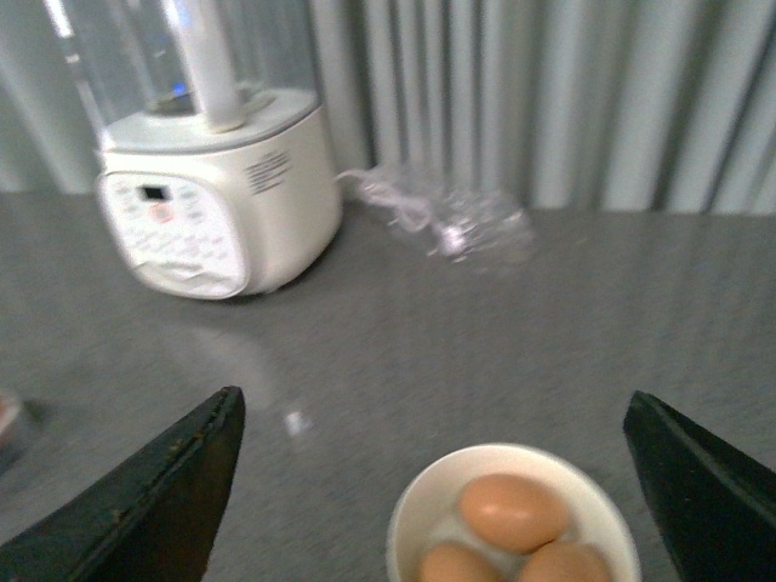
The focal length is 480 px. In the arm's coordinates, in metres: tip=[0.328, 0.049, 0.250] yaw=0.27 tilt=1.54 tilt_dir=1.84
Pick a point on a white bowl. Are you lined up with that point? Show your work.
White bowl: at (427, 520)
Going straight down, the gripper lands: below the image
Error right in the image: about -0.009 m
Error up in the image: about 0.091 m
Image right, in the arm's axes = (cos(yaw), sin(yaw)) = (cos(0.27), sin(0.27)) = (0.964, 0.267)
Image up, in the arm's axes = (-sin(yaw), cos(yaw)) = (-0.267, 0.964)
Move = error right * image right + error up * image up = -0.009 * (0.964, 0.267) + 0.091 * (-0.267, 0.964) = (-0.033, 0.085) m
New position = tip + move = (0.328, 0.049) + (-0.033, 0.085) = (0.295, 0.134) m
Length of the move = sqrt((-0.033)^2 + 0.085^2) = 0.091 m
Lined up (within 0.02 m)? 0.091 >= 0.02, so no
